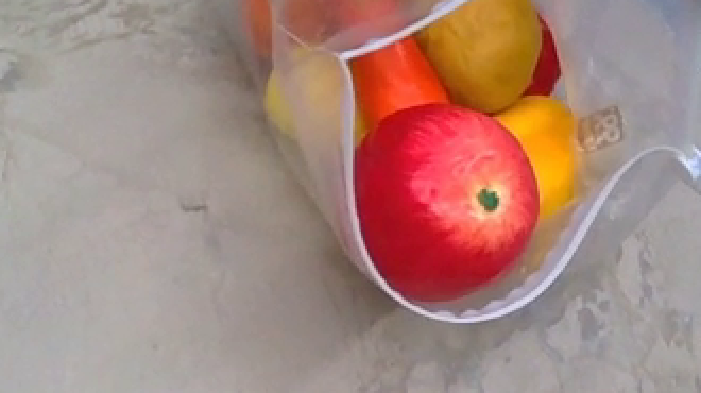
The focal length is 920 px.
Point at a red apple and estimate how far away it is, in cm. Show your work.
Location: (447, 188)
Edge pixels: (415, 108), (475, 287)
Span in pixels = sqrt((475 - 415)^2 + (287 - 108)^2) = 189 px
True span ≈ 7.2 cm
Distance = focal length * true span / span in pixels = 920 * 7.2 / 189 = 35.0 cm
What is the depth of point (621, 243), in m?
0.550
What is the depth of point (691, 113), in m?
0.379
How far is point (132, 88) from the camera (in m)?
0.450
